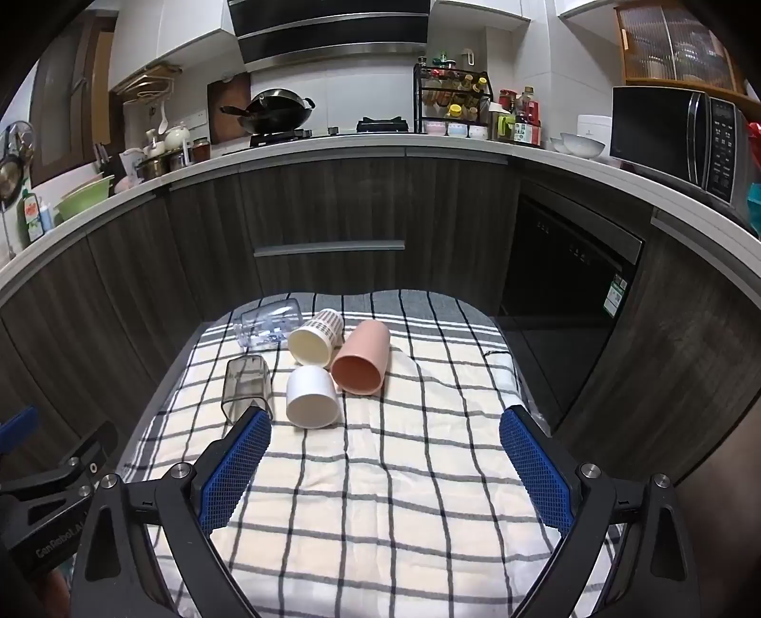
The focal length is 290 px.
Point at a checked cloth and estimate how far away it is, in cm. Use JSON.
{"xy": [400, 509], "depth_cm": 27.4}
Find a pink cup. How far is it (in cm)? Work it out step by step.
Location: (357, 370)
Edges: (352, 393), (372, 320)
Size in the image = sqrt((372 - 352)^2 + (393 - 320)^2) = 76 px
Physical size ≈ 11.6 cm
Distance from the camera = focal length * physical size / size in the image = 290 * 11.6 / 76 = 44.3 cm
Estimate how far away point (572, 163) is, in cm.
50.2
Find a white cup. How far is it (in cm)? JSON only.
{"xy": [313, 406], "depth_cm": 34.2}
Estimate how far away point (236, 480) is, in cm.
7.7
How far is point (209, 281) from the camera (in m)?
1.113
